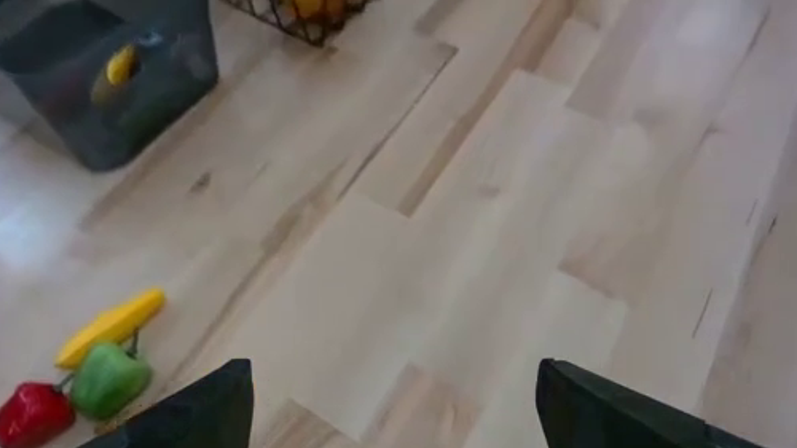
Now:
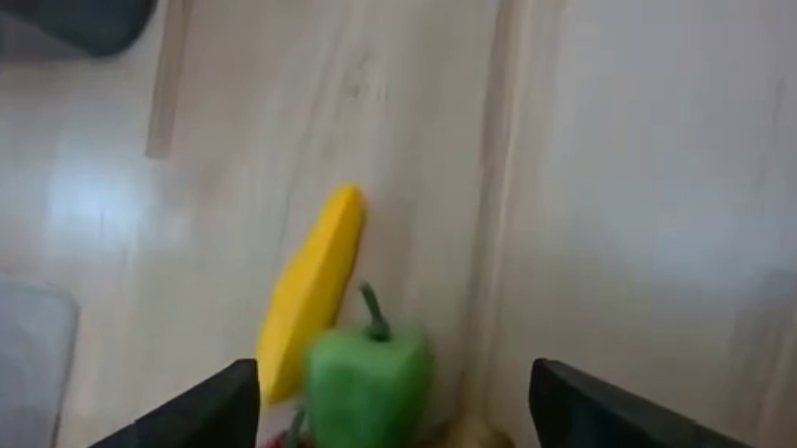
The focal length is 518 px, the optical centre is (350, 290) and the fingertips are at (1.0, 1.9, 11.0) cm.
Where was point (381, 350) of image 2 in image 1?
[128, 361]
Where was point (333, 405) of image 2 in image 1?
[90, 373]
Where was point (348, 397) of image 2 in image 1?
[99, 372]
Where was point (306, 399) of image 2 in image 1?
[78, 370]
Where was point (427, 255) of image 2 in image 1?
[176, 336]
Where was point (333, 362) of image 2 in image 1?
[102, 353]
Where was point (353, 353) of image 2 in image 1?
[114, 355]
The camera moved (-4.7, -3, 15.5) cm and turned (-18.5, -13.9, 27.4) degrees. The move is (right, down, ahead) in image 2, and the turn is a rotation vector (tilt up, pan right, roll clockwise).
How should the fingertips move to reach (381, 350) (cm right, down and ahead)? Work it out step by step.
Match in image 1: (128, 361)
Lens distortion: small
Corrected for the turn = (128, 361) rotated by (18.5, 13.9, -27.4) degrees = (278, 258)
Disparity in x = 278 − 381 = -103 px
Pixels from centre = 278 − 350 = -72 px
Depth = (focal length × move right − pixels from centre × move ahead) / disparity = (518 × (-4.7) − (-72) × 15.5) / (-103) = (-2434.6 − (-1116)) / (-103) = -1318.6 / (-103) = 12.8 cm
Right of the camera = (x − centre x) × depth / focal length = (381 − 350) × 12.8 / 518 = 0.8 cm
Down from the camera = (y − centre y) × depth / focal length = (350 − 290) × 12.8 / 518 = 1.5 cm
Offset = (right, down, depth) − fingertips = (0.8, 1.5, 12.8) − (1.0, 1.9, 11.0) = (-0.2, -0.4, 1.8) cm
If I closed now, would that point be between the fingertips? no
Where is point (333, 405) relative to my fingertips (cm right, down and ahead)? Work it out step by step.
Match in image 1: (90, 373)
Lens distortion: small
Corrected for the turn = (90, 373) rotated by (18.5, 13.9, -27.4) degrees = (256, 281)
Disparity in y = 281 − 405 = -124 px
Pixels from centre = 281 − 290 = -9 px
Depth = (focal length × move down − pixels from centre × move ahead) / disparity = (518 × (-3) − (-9) × 15.5) / (-124) = (-1554 − (-139.5)) / (-124) = -1414.5 / (-124) = 11.4 cm
Right of the camera = (x − centre x) × depth / focal length = (333 − 350) × 11.4 / 518 = -0.4 cm
Down from the camera = (y − centre y) × depth / focal length = (405 − 290) × 11.4 / 518 = 2.5 cm
Offset = (right, down, depth) − fingertips = (-0.4, 2.5, 11.4) − (1.0, 1.9, 11.0) = (-1.4, 0.6, 0.4) cm
If I closed now, would that point be between the fingertips? yes
